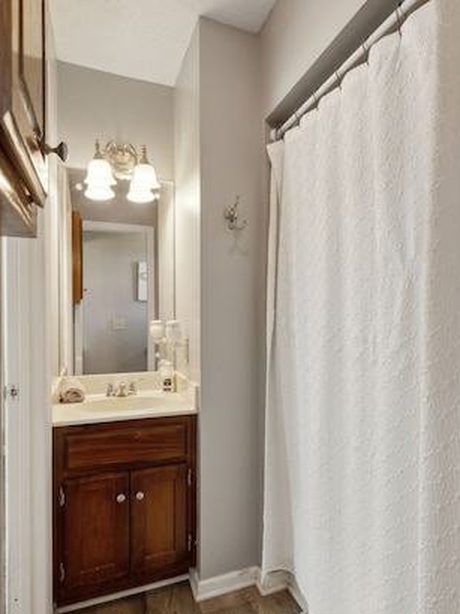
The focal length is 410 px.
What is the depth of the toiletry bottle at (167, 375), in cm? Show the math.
Edge pixels: (164, 360), (170, 391)
Physical size ≈ 18.4 cm
Apparent size = √((170 - 164)² + (391 - 360)²) = 32 px
Depth = focal length × physical size / apparent size = 410 × 18.4 / 32 = 235.7 cm
